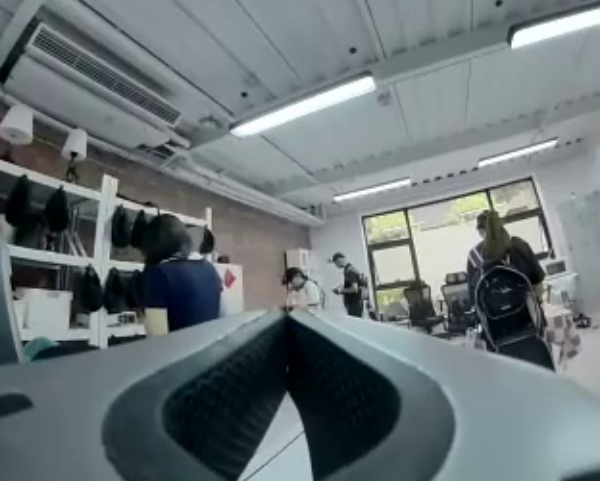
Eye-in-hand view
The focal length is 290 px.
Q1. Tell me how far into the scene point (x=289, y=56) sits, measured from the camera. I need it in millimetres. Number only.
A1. 2043

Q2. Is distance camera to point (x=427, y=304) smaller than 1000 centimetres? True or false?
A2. true

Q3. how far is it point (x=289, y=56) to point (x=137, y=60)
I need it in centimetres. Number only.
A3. 128.0

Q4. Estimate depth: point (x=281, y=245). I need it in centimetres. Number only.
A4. 568.1

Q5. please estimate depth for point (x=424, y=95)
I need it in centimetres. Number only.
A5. 274.1

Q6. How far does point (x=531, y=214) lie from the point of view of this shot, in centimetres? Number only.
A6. 478.4

